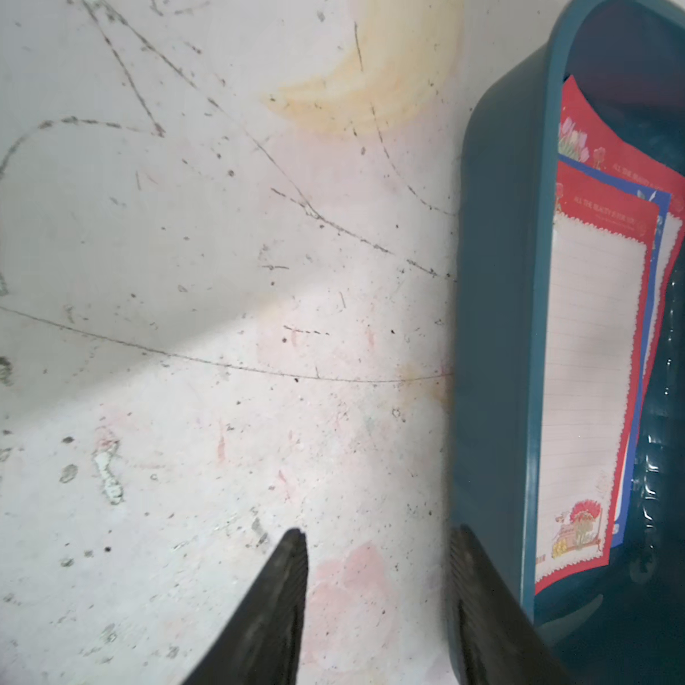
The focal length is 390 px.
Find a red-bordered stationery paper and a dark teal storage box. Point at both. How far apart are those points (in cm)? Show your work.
Red-bordered stationery paper: at (605, 222), depth: about 25.6 cm
Dark teal storage box: at (681, 93), depth: about 22.9 cm
Gap in the image plane: about 7.1 cm
Depth gap = 25.6 - 22.9 = 2.7 cm
Distance = sqrt(gap in the image plane^2 + depth gap^2) = sqrt(7.1^2 + 2.7^2) = 7.6 cm
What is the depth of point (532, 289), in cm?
14.1
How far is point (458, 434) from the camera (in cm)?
20.0
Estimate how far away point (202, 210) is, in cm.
14.9
